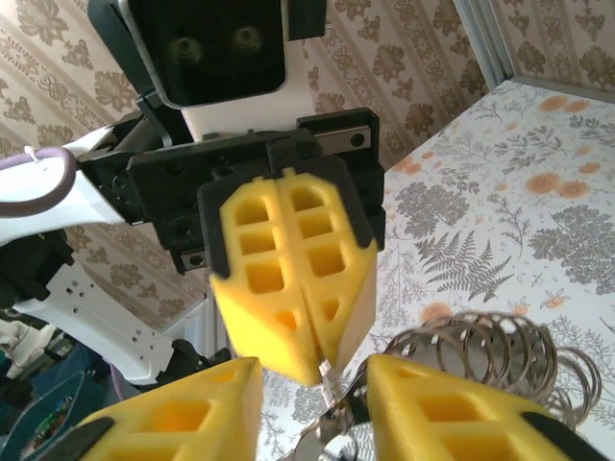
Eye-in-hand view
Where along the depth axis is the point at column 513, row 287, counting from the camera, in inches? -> 17.3
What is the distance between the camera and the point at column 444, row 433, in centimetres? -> 5.8
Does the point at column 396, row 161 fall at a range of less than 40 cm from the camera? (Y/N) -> N
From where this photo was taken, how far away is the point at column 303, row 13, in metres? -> 0.117
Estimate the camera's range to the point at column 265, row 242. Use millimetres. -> 117
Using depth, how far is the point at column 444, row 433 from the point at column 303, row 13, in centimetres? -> 11.8
